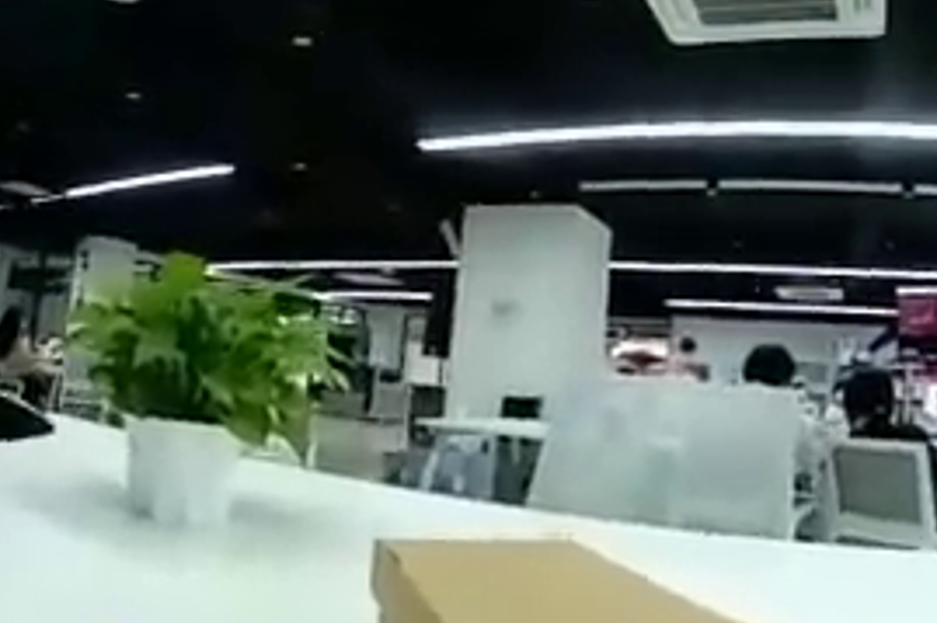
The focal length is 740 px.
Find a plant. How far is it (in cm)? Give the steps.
Pixel: (196, 349)
Edges: (190, 420), (221, 280)
Size in the image = sqrt((221 - 190)**2 + (420 - 280)**2) = 143 px
Physical size ~ 17.2 cm
Depth = focal length * physical size / size in the image = 740 * 17.2 / 143 = 89.0 cm
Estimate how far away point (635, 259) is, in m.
5.603
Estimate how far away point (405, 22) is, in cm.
329.9
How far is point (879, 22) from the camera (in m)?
2.443
